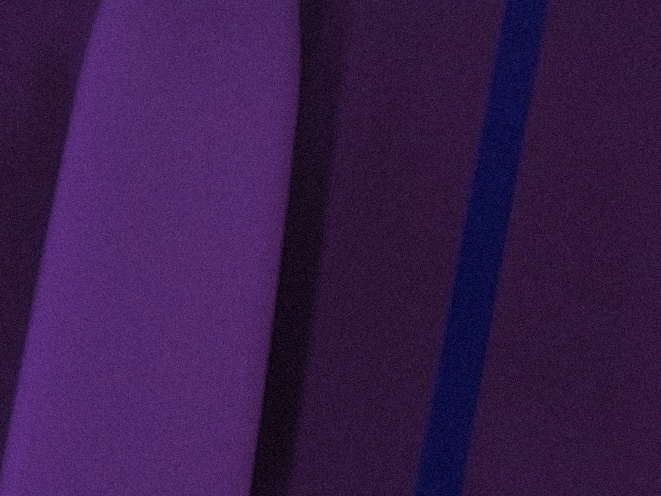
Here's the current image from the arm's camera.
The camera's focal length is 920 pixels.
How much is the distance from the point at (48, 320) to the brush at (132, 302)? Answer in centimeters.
1.4 centimetres
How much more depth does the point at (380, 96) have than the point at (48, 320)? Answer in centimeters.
5.9 centimetres
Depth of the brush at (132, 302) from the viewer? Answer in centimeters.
15.7 centimetres
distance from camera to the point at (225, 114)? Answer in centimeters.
16.4 centimetres
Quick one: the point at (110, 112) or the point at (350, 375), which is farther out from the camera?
the point at (350, 375)
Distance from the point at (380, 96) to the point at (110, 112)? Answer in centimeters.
7.4 centimetres
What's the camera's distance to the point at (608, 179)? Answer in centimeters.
21.7 centimetres
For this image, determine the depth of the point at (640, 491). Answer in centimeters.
20.5 centimetres
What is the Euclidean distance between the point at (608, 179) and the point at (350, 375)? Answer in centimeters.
7.6 centimetres
